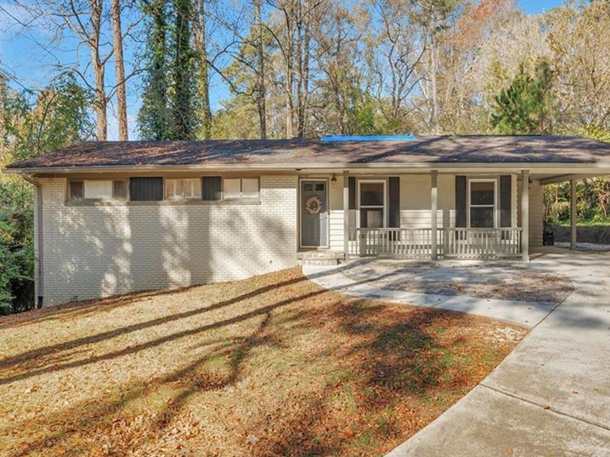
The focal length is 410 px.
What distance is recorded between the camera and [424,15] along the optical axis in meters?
23.5

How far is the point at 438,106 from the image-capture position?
81.6 ft

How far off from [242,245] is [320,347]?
6.04 metres

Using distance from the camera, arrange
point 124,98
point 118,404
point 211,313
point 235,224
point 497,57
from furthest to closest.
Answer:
point 497,57, point 124,98, point 235,224, point 211,313, point 118,404

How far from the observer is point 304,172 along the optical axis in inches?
455

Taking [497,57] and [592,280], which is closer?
[592,280]

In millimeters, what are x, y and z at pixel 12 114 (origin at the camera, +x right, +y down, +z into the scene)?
(-10946, -4287, 16592)

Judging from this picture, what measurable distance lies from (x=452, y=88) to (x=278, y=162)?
18.5 metres

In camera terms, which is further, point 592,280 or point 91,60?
point 91,60

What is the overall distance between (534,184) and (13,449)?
549 inches

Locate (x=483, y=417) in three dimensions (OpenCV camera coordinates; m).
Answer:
(1.41, 1.49, 3.17)

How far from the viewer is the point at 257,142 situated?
13.1 metres

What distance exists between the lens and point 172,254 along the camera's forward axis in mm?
10691

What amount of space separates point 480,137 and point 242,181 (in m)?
7.73

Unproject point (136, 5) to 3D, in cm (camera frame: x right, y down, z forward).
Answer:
(-681, -912, 1751)

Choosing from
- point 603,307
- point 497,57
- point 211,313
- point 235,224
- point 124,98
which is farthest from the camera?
point 497,57

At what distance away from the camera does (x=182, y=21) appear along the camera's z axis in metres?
17.7

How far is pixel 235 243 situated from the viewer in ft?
35.0

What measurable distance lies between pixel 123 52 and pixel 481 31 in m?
19.3

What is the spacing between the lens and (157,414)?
373cm

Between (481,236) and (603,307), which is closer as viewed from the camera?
(603,307)

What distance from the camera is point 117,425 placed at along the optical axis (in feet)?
11.8

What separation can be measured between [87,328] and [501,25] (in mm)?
26049
